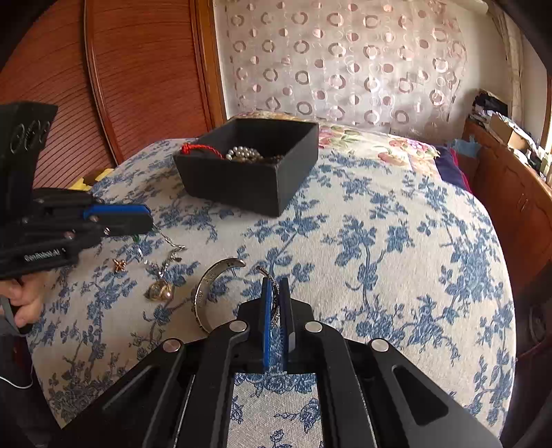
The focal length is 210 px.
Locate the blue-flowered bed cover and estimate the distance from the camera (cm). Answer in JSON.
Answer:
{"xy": [396, 258], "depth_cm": 15.9}

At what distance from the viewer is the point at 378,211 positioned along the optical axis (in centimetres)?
20.1

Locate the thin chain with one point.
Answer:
(169,241)

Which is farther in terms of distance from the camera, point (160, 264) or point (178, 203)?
point (178, 203)

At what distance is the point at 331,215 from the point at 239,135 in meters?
0.19

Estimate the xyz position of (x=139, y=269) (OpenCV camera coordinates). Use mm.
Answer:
(-128, 35, 171)

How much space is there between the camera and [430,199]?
0.21 metres

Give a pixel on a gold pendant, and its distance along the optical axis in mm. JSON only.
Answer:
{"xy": [160, 291], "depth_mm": 150}

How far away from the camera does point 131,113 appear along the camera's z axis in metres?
0.71

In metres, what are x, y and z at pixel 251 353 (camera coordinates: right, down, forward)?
(-0.009, 0.045, 0.069)

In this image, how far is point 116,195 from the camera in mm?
276

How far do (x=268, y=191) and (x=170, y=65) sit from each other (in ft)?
3.92

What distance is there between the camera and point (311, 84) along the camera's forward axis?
1.61 m

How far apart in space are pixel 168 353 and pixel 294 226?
153mm

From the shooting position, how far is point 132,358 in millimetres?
112

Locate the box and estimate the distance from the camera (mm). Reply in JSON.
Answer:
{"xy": [248, 186], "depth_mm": 188}

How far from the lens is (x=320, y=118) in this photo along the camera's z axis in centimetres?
183.0

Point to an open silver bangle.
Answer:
[204, 293]

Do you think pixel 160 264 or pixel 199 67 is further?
pixel 199 67

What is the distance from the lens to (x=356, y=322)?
0.13m

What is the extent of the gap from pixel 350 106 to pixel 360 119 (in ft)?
0.52

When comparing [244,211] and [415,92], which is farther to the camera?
[415,92]

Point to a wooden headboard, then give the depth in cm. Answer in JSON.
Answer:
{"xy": [137, 75], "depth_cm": 63.8}
